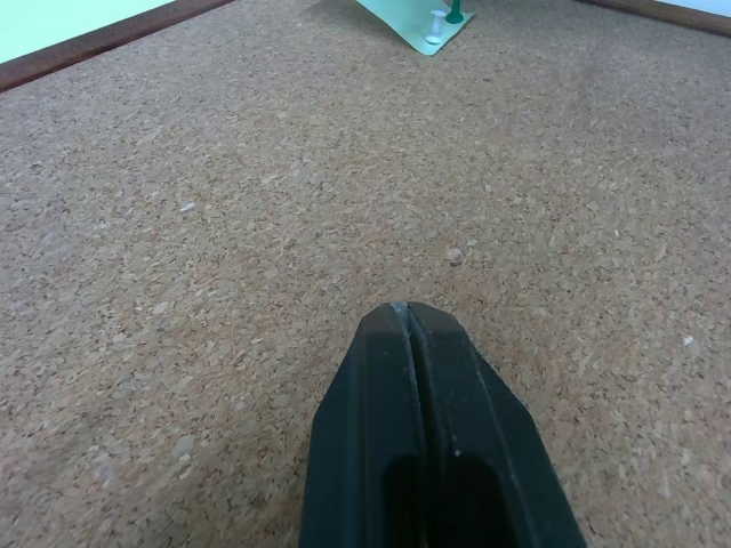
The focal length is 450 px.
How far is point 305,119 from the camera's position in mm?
160

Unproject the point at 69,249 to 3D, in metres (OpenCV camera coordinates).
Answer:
(-0.080, -0.007, 0.120)

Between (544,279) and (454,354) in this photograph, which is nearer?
(454,354)

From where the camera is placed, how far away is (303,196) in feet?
0.44

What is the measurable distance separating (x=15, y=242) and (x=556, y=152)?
0.17 meters

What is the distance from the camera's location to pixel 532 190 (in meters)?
0.14

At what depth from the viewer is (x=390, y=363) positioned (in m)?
0.07

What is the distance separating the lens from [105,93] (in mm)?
171

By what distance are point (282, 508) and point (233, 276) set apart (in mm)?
57

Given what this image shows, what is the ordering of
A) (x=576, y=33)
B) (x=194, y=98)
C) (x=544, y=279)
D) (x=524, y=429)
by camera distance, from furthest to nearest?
(x=576, y=33) → (x=194, y=98) → (x=544, y=279) → (x=524, y=429)

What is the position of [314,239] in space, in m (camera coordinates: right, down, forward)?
(-0.014, -0.010, 0.123)

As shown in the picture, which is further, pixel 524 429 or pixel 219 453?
pixel 219 453

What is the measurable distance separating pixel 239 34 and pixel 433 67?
0.09 m

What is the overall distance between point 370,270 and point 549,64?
138 mm

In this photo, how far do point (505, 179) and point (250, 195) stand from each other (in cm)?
7.8

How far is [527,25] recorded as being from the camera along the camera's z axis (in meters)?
0.21

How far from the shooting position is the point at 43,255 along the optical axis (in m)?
0.12

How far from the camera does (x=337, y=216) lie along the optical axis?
12.9cm

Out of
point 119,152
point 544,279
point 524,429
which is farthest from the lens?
point 119,152

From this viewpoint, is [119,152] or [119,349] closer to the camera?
[119,349]

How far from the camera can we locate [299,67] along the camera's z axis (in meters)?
0.18

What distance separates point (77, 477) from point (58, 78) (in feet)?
0.55

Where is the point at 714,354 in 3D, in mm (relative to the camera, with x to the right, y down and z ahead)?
(80, 18, 102)
